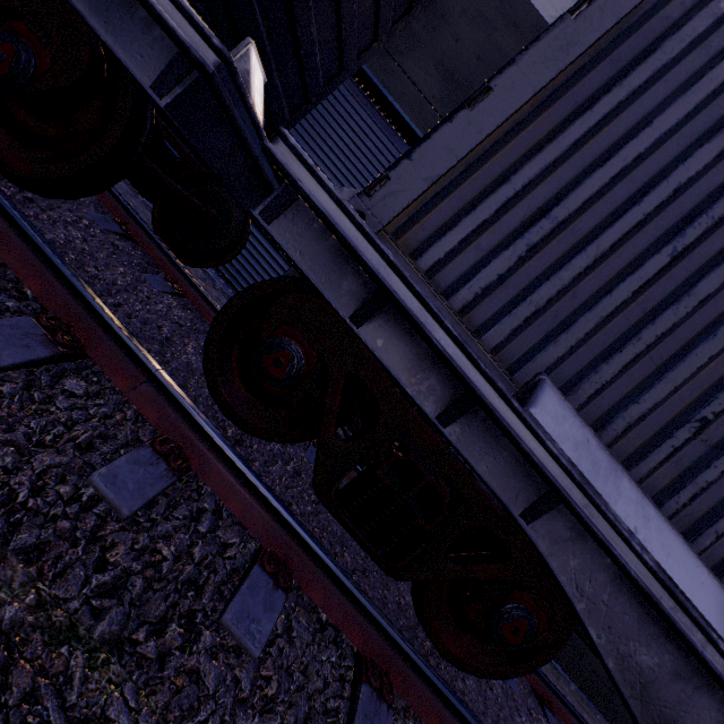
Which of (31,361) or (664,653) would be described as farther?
(664,653)

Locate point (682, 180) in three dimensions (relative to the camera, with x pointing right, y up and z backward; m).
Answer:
(1.75, 0.99, -1.98)

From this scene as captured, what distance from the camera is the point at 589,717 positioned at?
644 cm

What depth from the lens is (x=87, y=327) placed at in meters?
1.83

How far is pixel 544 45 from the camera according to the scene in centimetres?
188

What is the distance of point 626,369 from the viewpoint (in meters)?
2.04

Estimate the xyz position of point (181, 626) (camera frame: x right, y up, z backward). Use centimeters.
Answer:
(-66, -97, -133)

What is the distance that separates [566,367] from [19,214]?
2.99 metres

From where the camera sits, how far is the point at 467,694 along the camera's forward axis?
2682mm

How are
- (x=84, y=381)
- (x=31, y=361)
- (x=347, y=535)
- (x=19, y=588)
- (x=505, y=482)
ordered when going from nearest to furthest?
(x=19, y=588) → (x=31, y=361) → (x=84, y=381) → (x=505, y=482) → (x=347, y=535)

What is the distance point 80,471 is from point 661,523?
285cm

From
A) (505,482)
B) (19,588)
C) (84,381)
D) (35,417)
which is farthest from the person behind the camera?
(505,482)

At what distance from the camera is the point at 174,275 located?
388 centimetres

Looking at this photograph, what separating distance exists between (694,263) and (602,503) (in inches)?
56.8

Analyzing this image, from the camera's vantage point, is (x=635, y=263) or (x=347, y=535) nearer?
(x=635, y=263)

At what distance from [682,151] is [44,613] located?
3.43 metres

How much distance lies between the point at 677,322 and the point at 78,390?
3.10 m

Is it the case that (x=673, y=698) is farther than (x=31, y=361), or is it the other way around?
(x=673, y=698)

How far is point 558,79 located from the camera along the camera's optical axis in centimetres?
194

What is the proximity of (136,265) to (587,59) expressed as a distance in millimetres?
3743

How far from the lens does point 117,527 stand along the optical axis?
1384 mm

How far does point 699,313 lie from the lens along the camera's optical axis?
6.71 feet

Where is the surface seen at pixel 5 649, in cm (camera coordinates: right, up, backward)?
(-92, -74, -93)
